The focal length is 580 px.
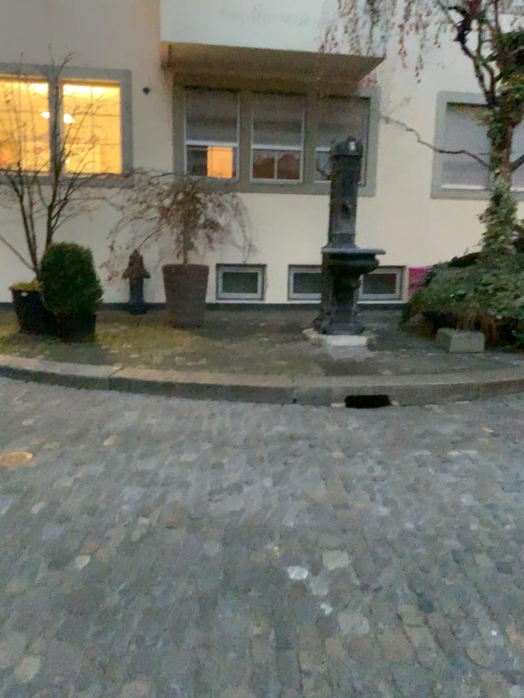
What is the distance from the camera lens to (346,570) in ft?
7.34

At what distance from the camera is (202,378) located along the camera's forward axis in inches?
195

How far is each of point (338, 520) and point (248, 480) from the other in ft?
2.00

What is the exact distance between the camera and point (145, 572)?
7.09 feet

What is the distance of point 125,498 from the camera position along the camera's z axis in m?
2.76

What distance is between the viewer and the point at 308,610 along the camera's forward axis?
1987mm

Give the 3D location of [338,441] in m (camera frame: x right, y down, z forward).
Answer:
(0.50, 0.65, 3.75)

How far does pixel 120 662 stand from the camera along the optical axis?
67.0 inches

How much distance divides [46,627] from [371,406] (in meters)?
3.29

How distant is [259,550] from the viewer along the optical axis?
2.35m

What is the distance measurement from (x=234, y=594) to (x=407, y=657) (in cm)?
61

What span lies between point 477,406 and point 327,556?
2869 millimetres

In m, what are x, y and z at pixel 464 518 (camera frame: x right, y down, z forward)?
(0.95, 0.83, 2.70)

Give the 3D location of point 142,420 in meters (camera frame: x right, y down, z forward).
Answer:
(-0.82, 0.54, 3.99)

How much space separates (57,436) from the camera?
3568 mm

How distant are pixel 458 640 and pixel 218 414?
2.60m

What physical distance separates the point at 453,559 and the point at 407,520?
1.08 feet

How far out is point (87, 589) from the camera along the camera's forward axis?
80.5 inches
